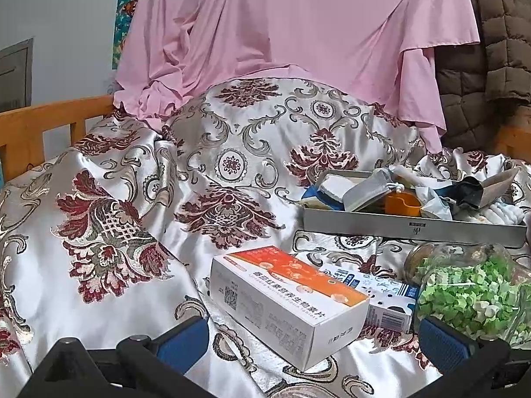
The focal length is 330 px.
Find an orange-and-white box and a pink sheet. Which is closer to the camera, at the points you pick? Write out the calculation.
Orange-and-white box: at (288, 298), depth ≈ 25.1 cm
Pink sheet: at (310, 19), depth ≈ 98.4 cm
Depths: 25.1 < 98.4
Closer: orange-and-white box
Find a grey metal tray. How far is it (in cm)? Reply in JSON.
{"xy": [415, 228], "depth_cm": 45.8}
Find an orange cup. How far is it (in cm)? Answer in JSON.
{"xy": [401, 204], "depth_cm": 49.3}
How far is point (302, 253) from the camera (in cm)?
42.0
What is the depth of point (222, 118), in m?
0.68
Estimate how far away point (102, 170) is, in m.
0.36
